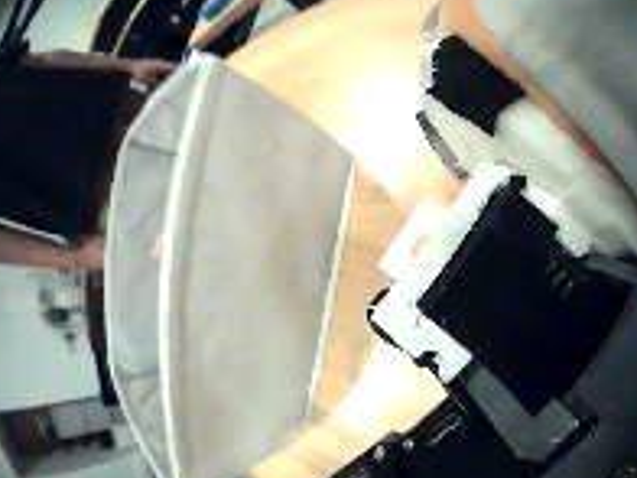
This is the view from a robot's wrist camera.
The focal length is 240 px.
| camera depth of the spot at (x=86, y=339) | 151.0 cm |
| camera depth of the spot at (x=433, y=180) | 19.4 cm |
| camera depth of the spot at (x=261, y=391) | 16.8 cm |
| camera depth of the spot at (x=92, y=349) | 143.2 cm |
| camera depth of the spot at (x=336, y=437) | 20.7 cm |
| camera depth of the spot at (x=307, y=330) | 20.9 cm |
